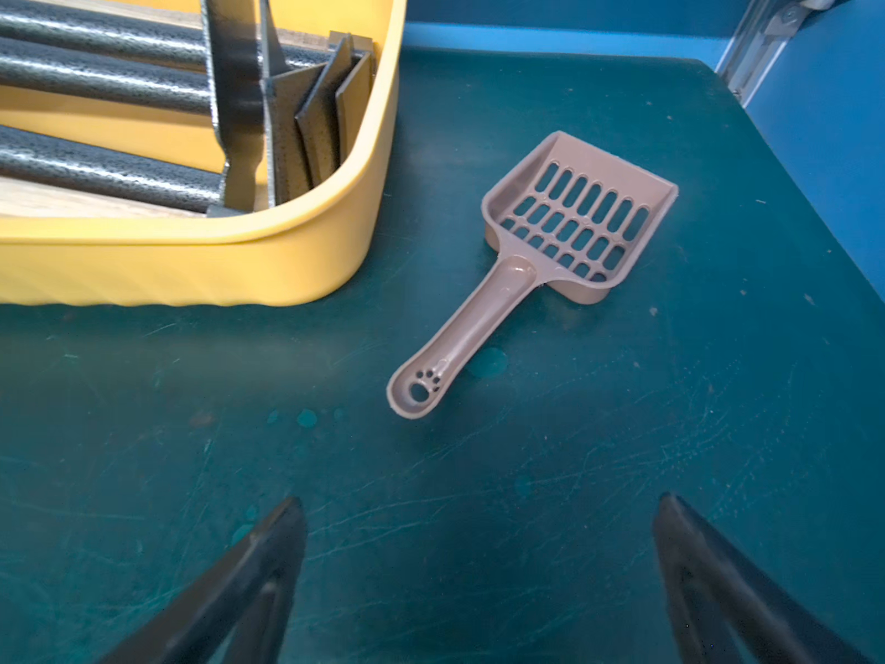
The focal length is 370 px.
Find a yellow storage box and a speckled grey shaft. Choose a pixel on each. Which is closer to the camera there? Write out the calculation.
Yellow storage box: at (281, 254), depth ≈ 15.0 cm
Speckled grey shaft: at (42, 153), depth ≈ 17.9 cm
Depths: 15.0 < 17.9
Closer: yellow storage box
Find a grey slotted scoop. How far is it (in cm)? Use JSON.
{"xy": [577, 208], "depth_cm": 23.8}
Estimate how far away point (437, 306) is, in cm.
20.2
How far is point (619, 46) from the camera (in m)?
0.365
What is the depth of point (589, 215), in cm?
23.6
